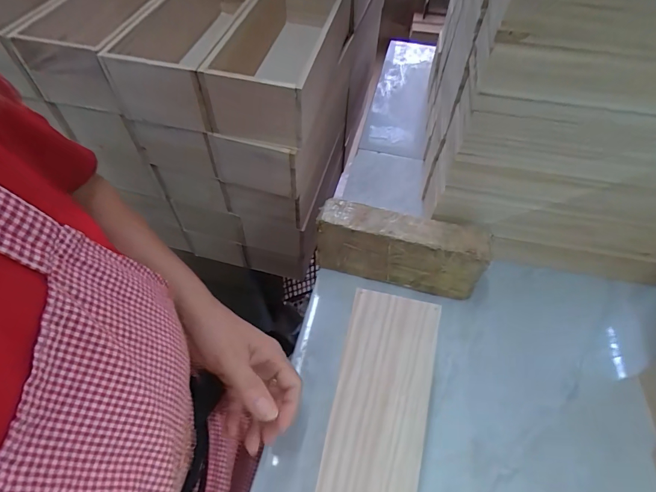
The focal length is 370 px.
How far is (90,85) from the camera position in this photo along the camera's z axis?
0.491m

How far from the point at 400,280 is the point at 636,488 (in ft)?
1.059

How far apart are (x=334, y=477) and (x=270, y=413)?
0.095 metres

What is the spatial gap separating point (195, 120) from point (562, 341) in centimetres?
56.0

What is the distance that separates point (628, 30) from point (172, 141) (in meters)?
0.510

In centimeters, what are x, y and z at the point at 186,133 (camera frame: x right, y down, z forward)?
(-19.3, -15.4, 50.8)

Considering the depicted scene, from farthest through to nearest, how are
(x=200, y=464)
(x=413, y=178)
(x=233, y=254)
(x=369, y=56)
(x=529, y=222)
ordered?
(x=369, y=56), (x=233, y=254), (x=413, y=178), (x=529, y=222), (x=200, y=464)

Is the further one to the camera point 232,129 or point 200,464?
point 232,129

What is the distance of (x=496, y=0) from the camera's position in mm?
357

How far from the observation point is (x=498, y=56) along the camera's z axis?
311 millimetres

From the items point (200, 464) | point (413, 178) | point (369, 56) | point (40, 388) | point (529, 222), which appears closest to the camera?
point (40, 388)

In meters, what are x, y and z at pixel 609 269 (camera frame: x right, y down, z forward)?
(0.385, 0.032, 0.507)

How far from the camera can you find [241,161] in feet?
1.730

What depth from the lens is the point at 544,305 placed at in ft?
1.666

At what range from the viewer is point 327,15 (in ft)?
2.080

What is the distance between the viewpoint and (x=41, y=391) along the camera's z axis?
18.9 cm

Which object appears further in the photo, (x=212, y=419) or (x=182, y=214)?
(x=182, y=214)

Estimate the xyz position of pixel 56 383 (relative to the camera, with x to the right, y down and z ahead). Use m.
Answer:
(-0.145, 0.073, 0.198)

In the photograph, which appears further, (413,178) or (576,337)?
(413,178)

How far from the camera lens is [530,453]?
40.1 centimetres

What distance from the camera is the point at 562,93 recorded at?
1.047 feet

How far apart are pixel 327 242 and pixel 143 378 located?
283 millimetres

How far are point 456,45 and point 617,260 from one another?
1.235 feet
